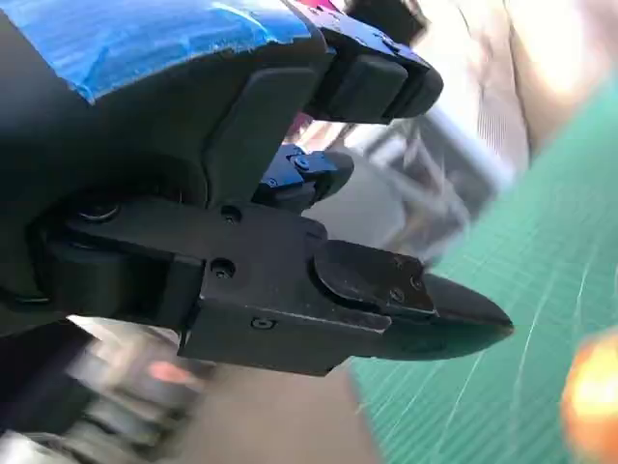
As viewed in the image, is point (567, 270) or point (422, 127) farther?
point (422, 127)

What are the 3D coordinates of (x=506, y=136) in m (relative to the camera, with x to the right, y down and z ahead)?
(0.830, -0.408, 1.571)

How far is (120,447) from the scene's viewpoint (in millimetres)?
2442

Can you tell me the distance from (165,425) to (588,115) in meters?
3.05

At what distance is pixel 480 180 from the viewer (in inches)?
56.26

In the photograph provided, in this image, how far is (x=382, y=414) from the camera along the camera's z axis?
1.066 feet

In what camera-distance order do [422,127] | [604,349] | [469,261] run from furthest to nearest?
[422,127] > [469,261] > [604,349]

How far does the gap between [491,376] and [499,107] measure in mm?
1761

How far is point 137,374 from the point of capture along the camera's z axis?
108.67 inches

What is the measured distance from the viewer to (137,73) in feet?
0.17

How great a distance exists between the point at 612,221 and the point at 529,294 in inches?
3.03

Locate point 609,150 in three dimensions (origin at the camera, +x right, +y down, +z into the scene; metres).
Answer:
(0.264, -0.074, 0.327)

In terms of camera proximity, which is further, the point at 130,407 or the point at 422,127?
the point at 130,407

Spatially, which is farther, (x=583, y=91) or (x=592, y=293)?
(x=583, y=91)

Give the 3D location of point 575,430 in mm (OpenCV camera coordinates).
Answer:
(117, 86, 164)

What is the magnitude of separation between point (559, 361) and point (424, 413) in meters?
0.11

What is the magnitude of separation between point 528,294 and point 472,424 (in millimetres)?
108

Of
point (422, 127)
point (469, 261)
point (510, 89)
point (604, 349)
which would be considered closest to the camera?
point (604, 349)

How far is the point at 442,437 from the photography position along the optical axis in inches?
10.27

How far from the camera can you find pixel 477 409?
0.25 meters

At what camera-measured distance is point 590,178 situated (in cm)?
32.2

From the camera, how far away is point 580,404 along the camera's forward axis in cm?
16.4

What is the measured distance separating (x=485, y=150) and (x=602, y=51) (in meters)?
0.92
